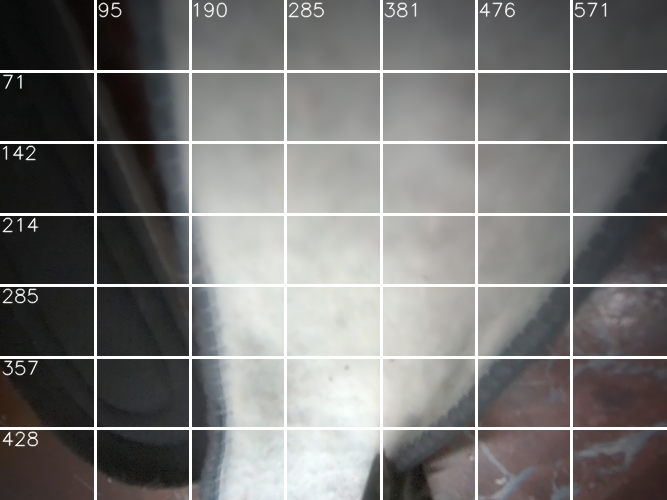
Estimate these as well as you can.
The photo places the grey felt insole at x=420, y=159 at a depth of 63 millimetres.
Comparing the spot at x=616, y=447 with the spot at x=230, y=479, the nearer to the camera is the spot at x=616, y=447.
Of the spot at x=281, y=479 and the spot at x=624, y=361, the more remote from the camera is the spot at x=281, y=479.
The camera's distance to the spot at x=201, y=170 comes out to 74 millimetres.
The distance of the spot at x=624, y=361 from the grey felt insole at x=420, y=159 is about 59 millimetres.
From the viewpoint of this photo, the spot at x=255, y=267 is 79 millimetres away.
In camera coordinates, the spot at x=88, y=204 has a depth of 87 millimetres.
